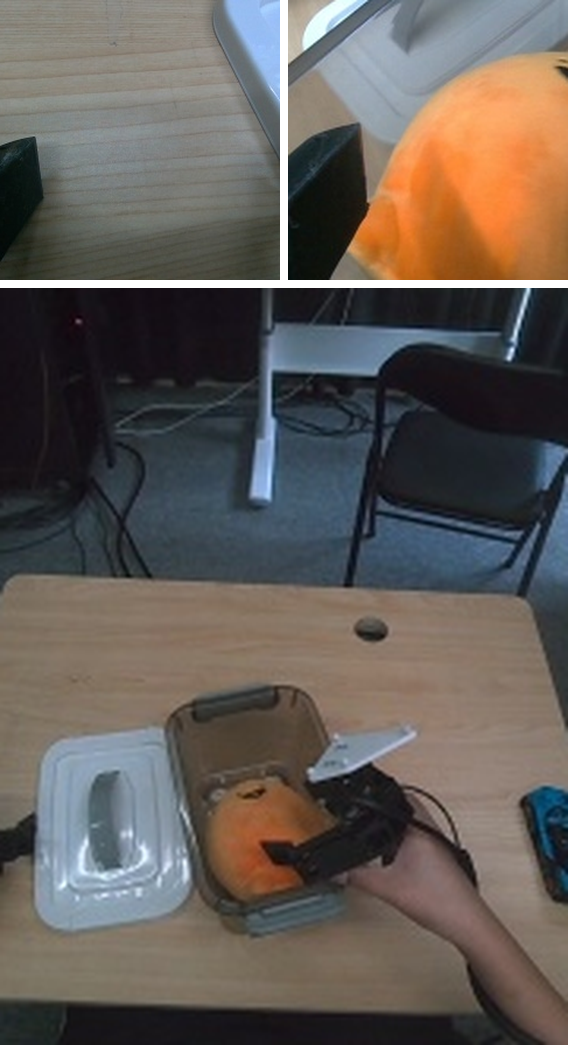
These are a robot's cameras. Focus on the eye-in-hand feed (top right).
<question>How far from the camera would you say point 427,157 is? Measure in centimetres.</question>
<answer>13.8 centimetres.</answer>
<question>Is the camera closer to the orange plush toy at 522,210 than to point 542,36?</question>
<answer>yes</answer>
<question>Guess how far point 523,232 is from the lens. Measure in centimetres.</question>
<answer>Roughly 11.1 centimetres.</answer>
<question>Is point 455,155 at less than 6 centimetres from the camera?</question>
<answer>no</answer>
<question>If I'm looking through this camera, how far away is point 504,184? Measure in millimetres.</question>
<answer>The camera is 118 millimetres from point 504,184.</answer>
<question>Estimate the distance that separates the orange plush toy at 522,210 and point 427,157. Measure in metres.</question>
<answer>Somewhere around 0.040 metres.</answer>
